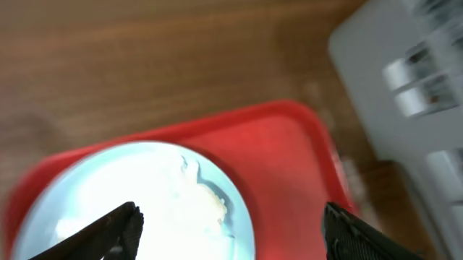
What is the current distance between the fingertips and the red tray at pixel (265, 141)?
16.2 centimeters from the fingertips.

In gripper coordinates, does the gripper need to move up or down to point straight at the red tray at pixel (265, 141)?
It's down in the gripper's frame.

